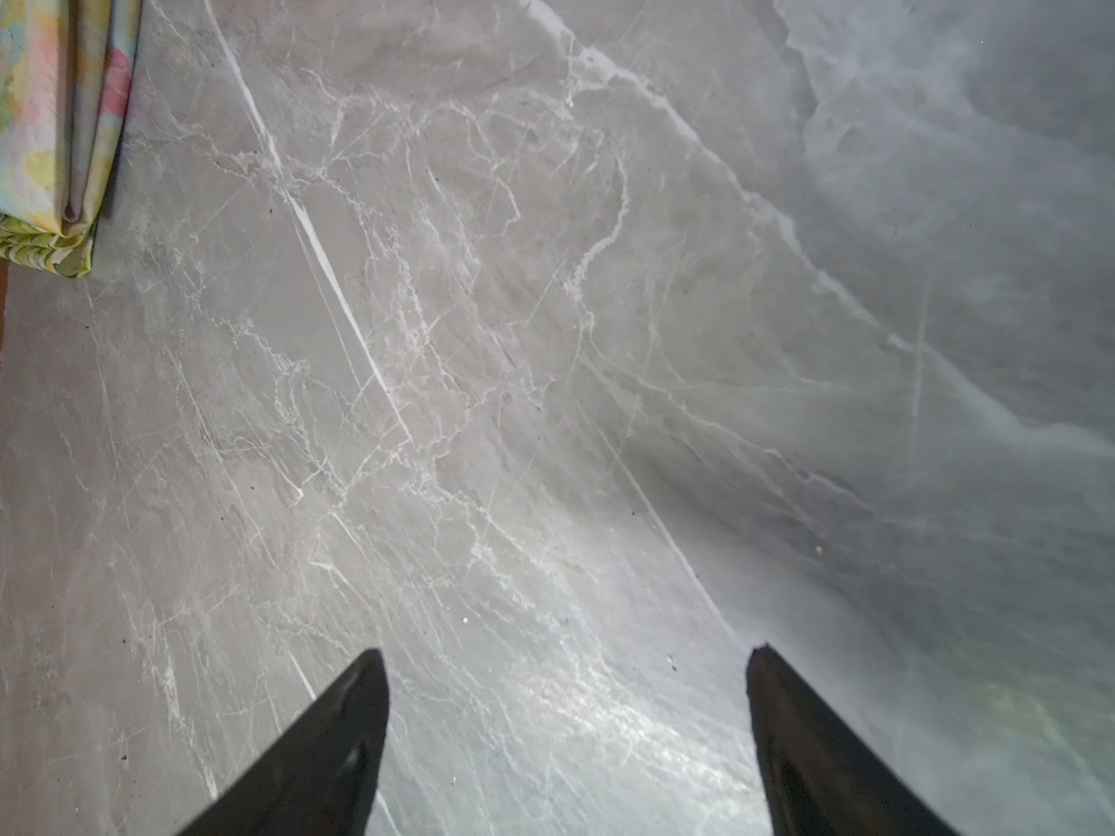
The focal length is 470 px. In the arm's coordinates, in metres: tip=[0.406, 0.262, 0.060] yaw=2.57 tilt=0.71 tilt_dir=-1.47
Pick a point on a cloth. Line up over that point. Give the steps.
Cloth: at (22, 67)
Where the gripper would land: (645, 606)
Offset right in the image ~ -0.372 m
Offset up in the image ~ 0.252 m
Image right, in the arm's axes = (cos(yaw), sin(yaw)) = (cos(2.57), sin(2.57)) = (-0.841, 0.541)
Image up, in the arm's axes = (-sin(yaw), cos(yaw)) = (-0.541, -0.841)
Move = offset right * image right + offset up * image up = -0.372 * (-0.841, 0.541) + 0.252 * (-0.541, -0.841) = (0.177, -0.413) m
Goal = tip + move = (0.406, 0.262) + (0.177, -0.413) = (0.583, -0.151) m
Length of the move = sqrt(0.177**2 + (-0.413)**2) = 0.449 m
Lined up before moving (within 0.02 m)? 0.449 >= 0.02, so no
